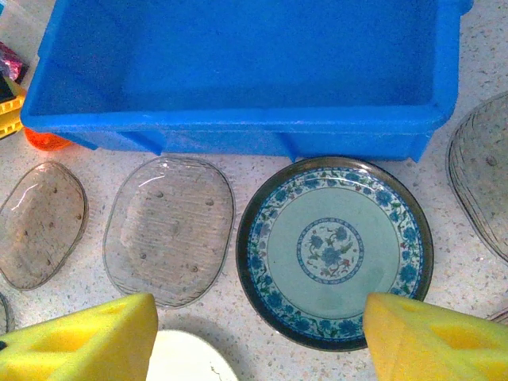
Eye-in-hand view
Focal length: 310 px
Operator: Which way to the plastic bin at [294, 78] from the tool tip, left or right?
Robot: right
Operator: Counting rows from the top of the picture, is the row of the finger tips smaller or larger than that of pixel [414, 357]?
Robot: smaller
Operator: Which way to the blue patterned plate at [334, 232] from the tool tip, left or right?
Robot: right
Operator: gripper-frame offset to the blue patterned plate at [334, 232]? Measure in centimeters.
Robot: 6.3 centimeters right / 7.0 centimeters down / 14.8 centimeters forward
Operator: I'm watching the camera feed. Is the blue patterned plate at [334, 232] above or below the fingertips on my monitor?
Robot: above
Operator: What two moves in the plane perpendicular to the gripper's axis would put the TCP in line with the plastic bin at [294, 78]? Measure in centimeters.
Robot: 3.6 centimeters right / 3.8 centimeters up
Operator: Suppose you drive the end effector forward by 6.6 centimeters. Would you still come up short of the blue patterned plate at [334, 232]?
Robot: yes
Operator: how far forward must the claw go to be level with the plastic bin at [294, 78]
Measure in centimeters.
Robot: 25.6 centimeters
